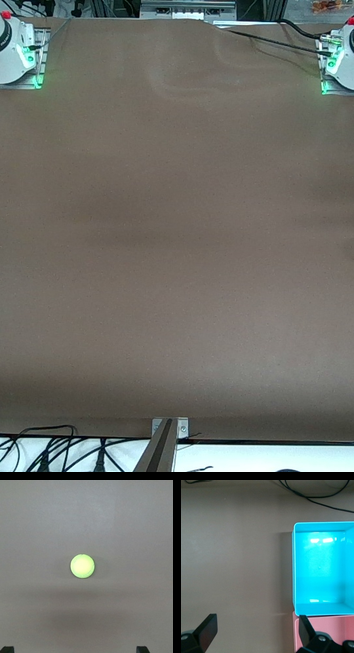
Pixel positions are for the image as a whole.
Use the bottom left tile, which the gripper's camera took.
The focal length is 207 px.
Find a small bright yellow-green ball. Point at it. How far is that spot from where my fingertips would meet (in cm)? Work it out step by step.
Where the fingertips would meet: pixel (75, 649), depth ~ 16.4 cm
Small bright yellow-green ball: pixel (82, 565), depth ~ 55.3 cm
Forward = object depth - fingertip depth = 55.3 - 16.4 = 38.9 cm
Right of the fingertips ~ -0.8 cm
Down from the fingertips ~ -7.8 cm
Distance = sqrt(forward**2 + right**2 + down**2) = sqrt(38.9**2 + (-0.8)**2 + (-7.8)**2) = 39.7 cm
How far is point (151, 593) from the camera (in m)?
0.611
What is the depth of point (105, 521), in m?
0.584
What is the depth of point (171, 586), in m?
0.609
